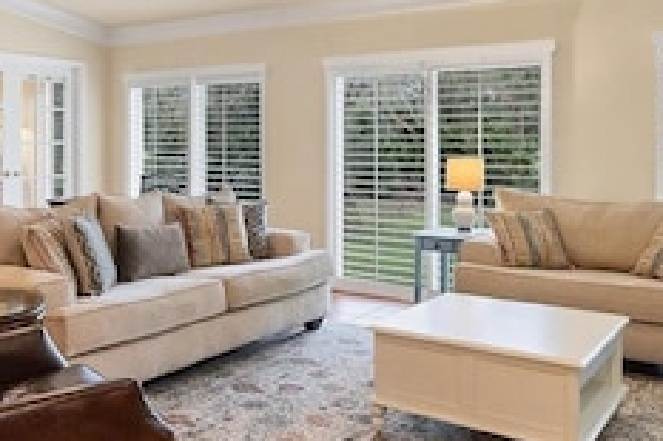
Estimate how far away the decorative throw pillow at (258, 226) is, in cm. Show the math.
Edges: (253, 201), (258, 259)
Real size ≈ 38.2 cm
Apparent size = √((258 - 253)² + (259 - 201)²) = 58 px
Focal length ≈ 750 px
Distance from the camera = focal length × real size / apparent size = 750 × 38.2 / 58 = 494.0 cm
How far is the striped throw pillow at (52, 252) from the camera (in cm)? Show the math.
Edges: (52, 223), (73, 283)
Real size ≈ 32.1 cm
Apparent size = √((73 - 52)² + (283 - 223)²) = 64 px
Distance from the camera = focal length × real size / apparent size = 750 × 32.1 / 64 = 376.2 cm
